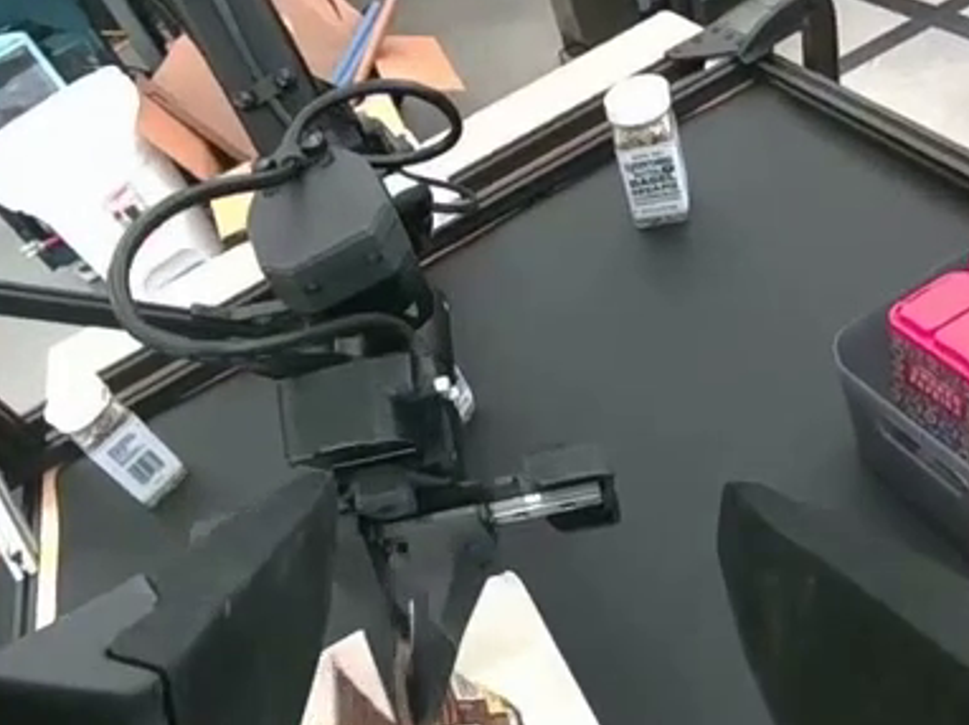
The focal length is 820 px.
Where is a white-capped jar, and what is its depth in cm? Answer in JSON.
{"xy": [637, 102], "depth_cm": 58.1}
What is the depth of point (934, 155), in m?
0.56
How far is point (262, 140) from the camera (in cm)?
40.9
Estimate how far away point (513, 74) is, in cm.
277.9
